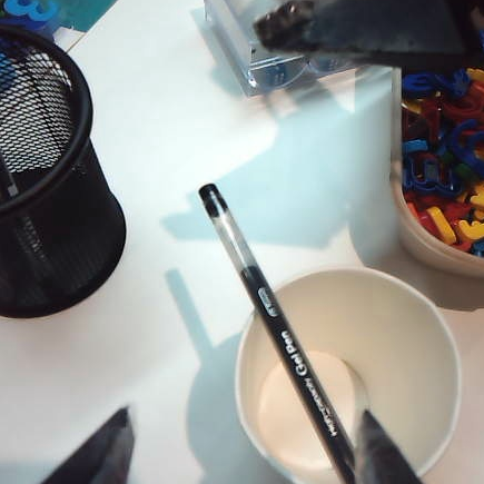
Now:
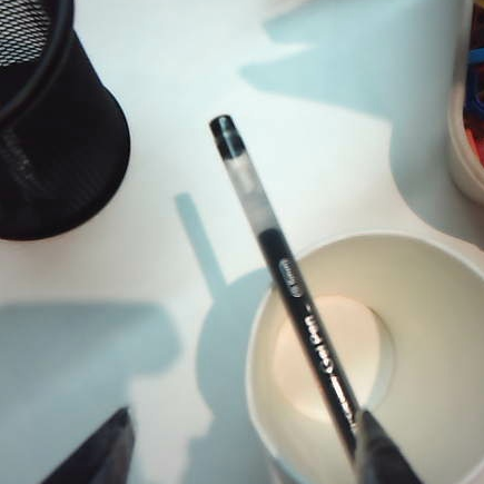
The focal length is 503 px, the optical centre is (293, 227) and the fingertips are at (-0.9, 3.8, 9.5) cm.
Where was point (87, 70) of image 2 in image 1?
[97, 170]
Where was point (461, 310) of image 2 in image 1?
[413, 335]
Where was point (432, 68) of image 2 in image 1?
[377, 160]
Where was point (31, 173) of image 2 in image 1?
[43, 253]
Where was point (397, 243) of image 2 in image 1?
[356, 278]
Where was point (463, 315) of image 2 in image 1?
[415, 338]
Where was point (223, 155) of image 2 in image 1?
[210, 213]
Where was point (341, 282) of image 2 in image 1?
[314, 331]
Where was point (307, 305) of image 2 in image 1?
[282, 323]
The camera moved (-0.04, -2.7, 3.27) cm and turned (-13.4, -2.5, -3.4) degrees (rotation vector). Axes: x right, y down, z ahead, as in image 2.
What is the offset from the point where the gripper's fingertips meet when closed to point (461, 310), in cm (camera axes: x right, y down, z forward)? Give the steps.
Match in image 1: (413, 335)
Lens distortion: small
Corrected for the turn = (413, 335) rotated by (13.4, 2.5, 3.4) degrees = (430, 224)
Parallax in y = 224 - 310 = -86 px
Pixels from centre = 224 - 227 = -3 px
Depth = (focal length * move down - pixels from centre * move ahead) / parallax = (503 * (-2.7) - (-3) * 3.27) / (-86) = (-1358.1 - (-9.81)) / (-86) = -1348.29 / (-86) = 15.7 cm
Right of the camera = (x - centre x) * depth / focal length = (461 - 293) * 15.7 / 503 = 5.2 cm
Down from the camera = (y - centre y) * depth / focal length = (310 - 227) * 15.7 / 503 = 2.6 cm
Offset = (right, down, depth) - fingertips = (5.2, 2.6, 15.7) - (-0.9, 3.8, 9.5) = (6.1, -1.2, 6.2) cm
Would closing now pinch that exact spot? no
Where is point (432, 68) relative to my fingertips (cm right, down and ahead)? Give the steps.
Match in image 1: (377, 160)
Lens distortion: small
Corrected for the turn = (377, 160) rotated by (13.4, 2.5, 3.4) degrees = (413, 39)
Parallax in y = 39 - 68 = -29 px
Pixels from centre = 39 - 227 = -188 px
Depth = (focal length * move down - pixels from centre * move ahead) / parallax = (503 * (-2.7) - (-188) * 3.27) / (-29) = (-1358.1 - (-614.76)) / (-29) = -743.34 / (-29) = 25.6 cm
Right of the camera = (x - centre x) * depth / focal length = (432 - 293) * 25.6 / 503 = 7.1 cm
Down from the camera = (y - centre y) * depth / focal length = (68 - 227) * 25.6 / 503 = -8.1 cm
Offset = (right, down, depth) - fingertips = (7.1, -8.1, 25.6) - (-0.9, 3.8, 9.5) = (8.0, -11.9, 16.1) cm
Would closing now pinch that exact spot? no
